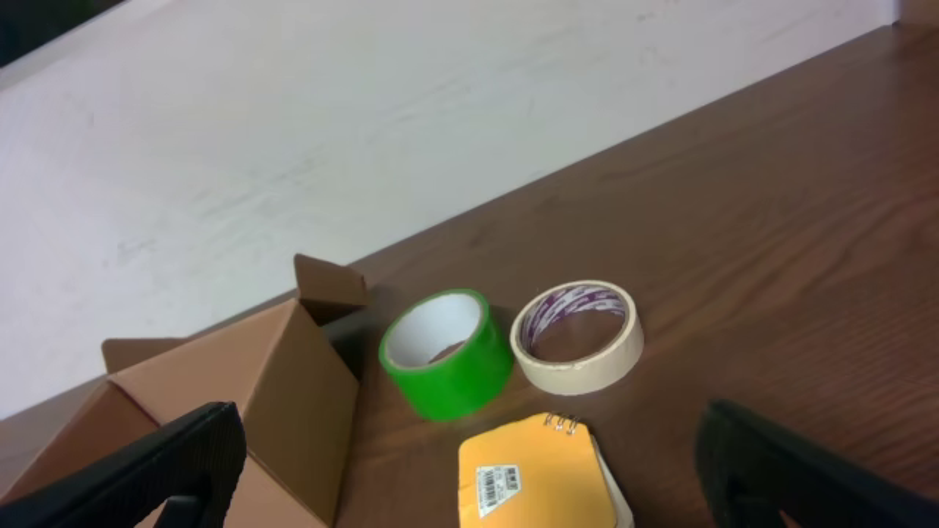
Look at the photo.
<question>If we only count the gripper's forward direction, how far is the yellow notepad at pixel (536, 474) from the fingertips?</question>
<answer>11.3 cm.</answer>
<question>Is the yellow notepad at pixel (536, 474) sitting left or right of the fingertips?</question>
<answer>Right.</answer>
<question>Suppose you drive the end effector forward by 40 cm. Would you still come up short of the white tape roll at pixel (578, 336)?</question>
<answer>No.</answer>
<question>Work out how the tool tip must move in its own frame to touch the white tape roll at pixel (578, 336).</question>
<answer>Right 8.2 cm, down 12.5 cm, forward 22.7 cm.</answer>
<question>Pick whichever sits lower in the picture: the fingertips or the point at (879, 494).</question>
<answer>The point at (879, 494).</answer>
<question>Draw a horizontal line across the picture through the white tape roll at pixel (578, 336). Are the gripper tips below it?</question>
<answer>Yes.</answer>
